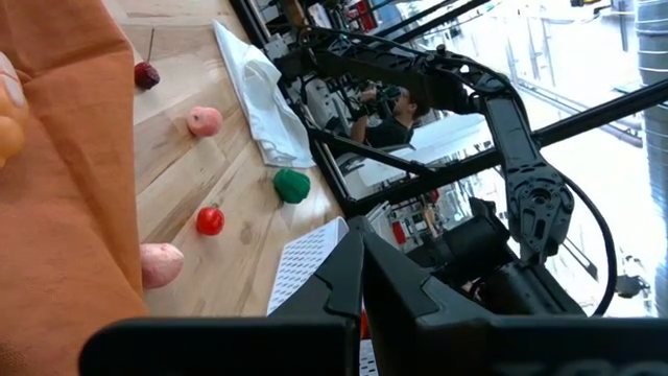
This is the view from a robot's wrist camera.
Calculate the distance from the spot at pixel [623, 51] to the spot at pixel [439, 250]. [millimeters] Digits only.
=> 3153
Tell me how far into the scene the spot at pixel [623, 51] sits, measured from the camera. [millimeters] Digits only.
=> 2518
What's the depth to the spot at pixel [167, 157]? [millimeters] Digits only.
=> 295
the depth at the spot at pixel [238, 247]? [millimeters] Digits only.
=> 353
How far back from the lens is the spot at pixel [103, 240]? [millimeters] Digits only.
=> 181
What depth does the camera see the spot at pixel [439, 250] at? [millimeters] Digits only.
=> 390
